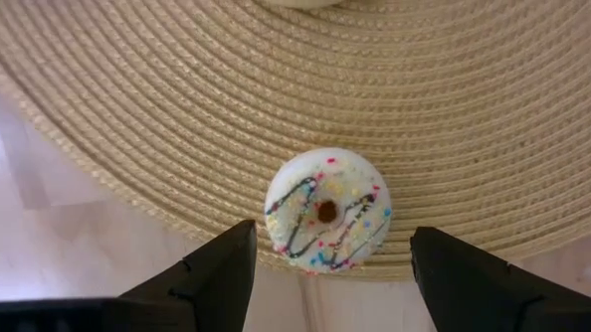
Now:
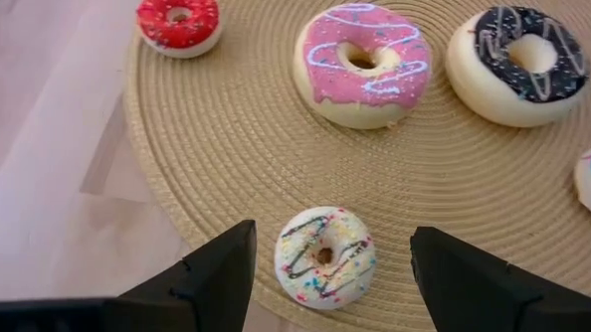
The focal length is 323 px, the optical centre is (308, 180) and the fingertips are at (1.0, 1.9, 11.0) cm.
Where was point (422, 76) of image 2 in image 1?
out of view
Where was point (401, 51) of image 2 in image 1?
out of view
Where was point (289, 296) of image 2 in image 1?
[297, 267]
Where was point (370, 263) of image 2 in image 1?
[384, 217]
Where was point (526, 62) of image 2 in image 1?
out of view
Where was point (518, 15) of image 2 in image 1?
out of view
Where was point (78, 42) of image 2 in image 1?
out of view
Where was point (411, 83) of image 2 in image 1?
out of view
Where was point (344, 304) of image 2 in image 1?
[362, 261]
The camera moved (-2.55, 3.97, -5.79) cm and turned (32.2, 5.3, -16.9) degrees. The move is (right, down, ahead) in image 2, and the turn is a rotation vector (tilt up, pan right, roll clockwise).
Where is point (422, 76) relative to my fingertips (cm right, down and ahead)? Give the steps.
Match in image 1: out of view, so can't triangulate
Depth by eye ≈ 17.7 cm
Right of the camera = (x - centre x) * depth / focal length = (422 - 308) * 17.7 / 323 = 6.2 cm
Down from the camera = (y - centre y) * depth / focal length = (76 - 180) * 17.7 / 323 = -5.7 cm
Offset = (right, down, depth) - fingertips = (6.2, -5.7, 17.7) - (1.0, 1.9, 11.0) = (5.2, -7.6, 6.7) cm
Between the fingers? no
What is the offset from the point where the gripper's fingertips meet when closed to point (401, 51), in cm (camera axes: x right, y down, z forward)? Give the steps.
Match in image 1: out of view, so can't triangulate
Depth by eye ≈ 18.2 cm
Right of the camera = (x - centre x) * depth / focal length = (401 - 308) * 18.2 / 323 = 5.2 cm
Down from the camera = (y - centre y) * depth / focal length = (51 - 180) * 18.2 / 323 = -7.3 cm
Offset = (right, down, depth) - fingertips = (5.2, -7.3, 18.2) - (1.0, 1.9, 11.0) = (4.2, -9.2, 7.2) cm
Between the fingers? no
